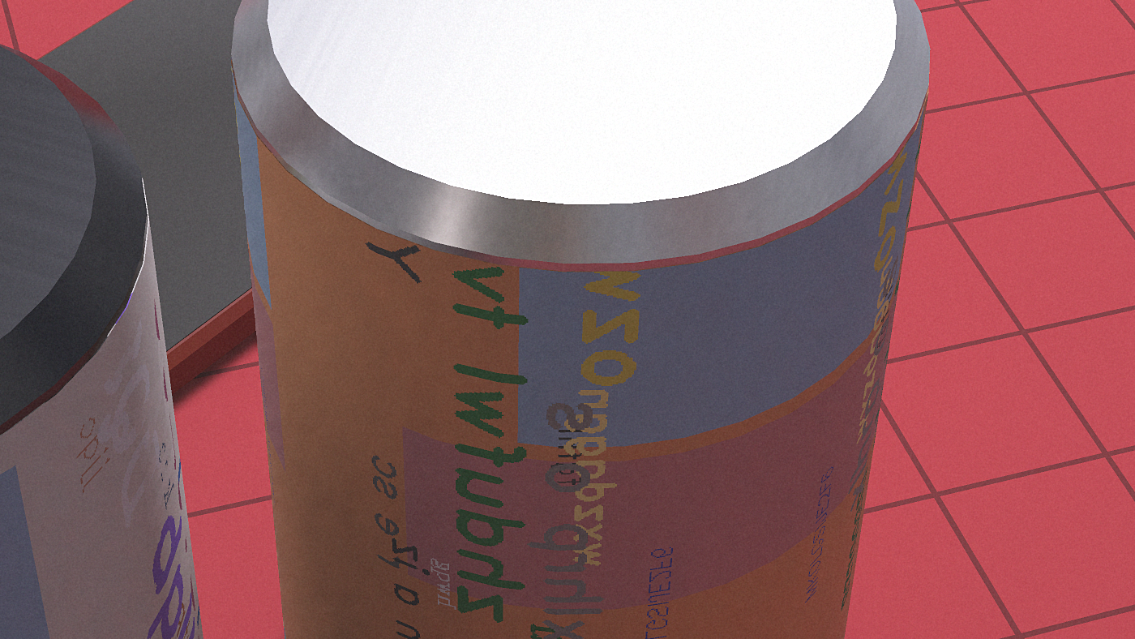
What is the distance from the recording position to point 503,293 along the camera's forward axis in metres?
0.231

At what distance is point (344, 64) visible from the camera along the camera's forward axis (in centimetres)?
24.3

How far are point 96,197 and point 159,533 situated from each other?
1.38 inches

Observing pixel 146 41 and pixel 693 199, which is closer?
pixel 693 199

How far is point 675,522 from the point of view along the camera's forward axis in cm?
25.4

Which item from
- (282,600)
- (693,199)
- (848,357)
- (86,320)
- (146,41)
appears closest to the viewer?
(86,320)

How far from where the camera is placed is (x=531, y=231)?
0.228 metres

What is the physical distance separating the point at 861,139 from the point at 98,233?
77mm

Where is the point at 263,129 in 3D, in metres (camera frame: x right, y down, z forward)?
(-0.031, -0.019, 0.241)

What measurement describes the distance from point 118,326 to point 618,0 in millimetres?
73

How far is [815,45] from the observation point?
0.247 meters

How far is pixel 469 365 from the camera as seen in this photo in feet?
0.783

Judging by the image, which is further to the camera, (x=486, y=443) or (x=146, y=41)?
(x=146, y=41)

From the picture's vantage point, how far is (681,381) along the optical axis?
24.0cm

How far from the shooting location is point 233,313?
366 mm

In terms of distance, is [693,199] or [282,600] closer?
[693,199]

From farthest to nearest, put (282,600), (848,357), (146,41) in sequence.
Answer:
(146,41), (282,600), (848,357)

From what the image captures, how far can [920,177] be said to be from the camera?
405 mm

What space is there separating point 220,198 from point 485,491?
0.147 meters

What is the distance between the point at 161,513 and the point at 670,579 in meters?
0.062

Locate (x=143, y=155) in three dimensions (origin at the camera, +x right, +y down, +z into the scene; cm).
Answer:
(-7.0, -2.7, 39.2)

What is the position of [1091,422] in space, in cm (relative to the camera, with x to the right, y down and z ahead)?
(7.9, 1.6, 36.3)
